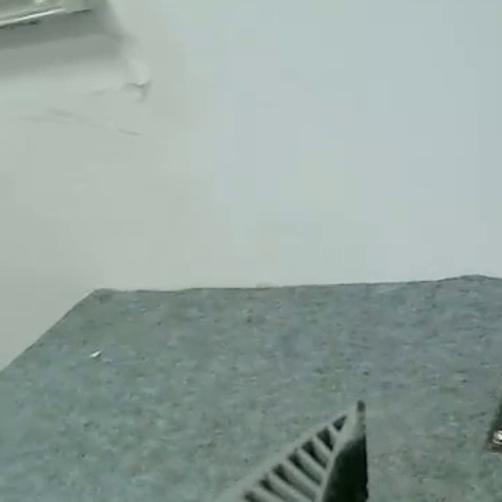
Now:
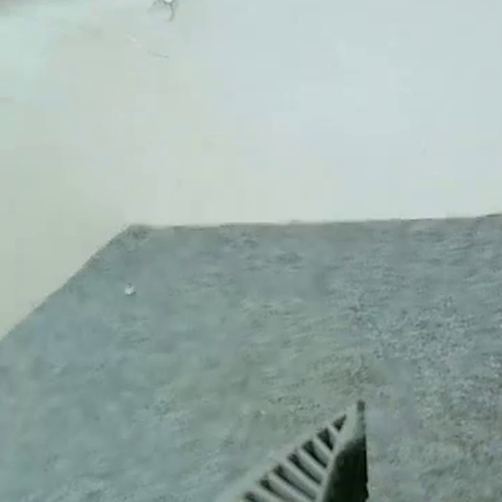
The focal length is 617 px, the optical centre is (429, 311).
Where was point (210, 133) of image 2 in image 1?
[180, 202]
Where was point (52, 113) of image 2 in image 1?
[23, 181]
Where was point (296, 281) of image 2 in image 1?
[263, 344]
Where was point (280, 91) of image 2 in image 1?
[250, 163]
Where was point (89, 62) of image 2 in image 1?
[63, 134]
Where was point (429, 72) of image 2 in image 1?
[391, 148]
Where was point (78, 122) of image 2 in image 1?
[49, 190]
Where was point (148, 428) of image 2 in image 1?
[113, 493]
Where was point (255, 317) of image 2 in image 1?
[222, 380]
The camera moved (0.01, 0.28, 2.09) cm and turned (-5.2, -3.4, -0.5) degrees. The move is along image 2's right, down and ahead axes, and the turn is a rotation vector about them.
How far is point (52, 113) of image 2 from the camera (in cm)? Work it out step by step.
Match in image 1: (23, 181)
Lens distortion: small
Corrected for the turn = (23, 181) rotated by (5.2, 3.4, 0.5) degrees = (66, 124)
Shift in x = 66 - 52 = 14 px
Pixels from centre = 66 - 429 = -363 px
Depth = (focal length · move right - pixels from centre · move ahead) / shift = (617 · 0.01 - (-363) · 2.09) / 14 = (6.17 - (-758.67)) / 14 = 764.84 / 14 = 54.6 cm
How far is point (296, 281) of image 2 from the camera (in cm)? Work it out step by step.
Match in image 1: (263, 344)
Lens distortion: small
Corrected for the turn = (263, 344) rotated by (5.2, 3.4, 0.5) degrees = (302, 287)
Shift in x = 302 - 296 = 6 px, too small to triangulate
Depth by eye ≈ 46.6 cm
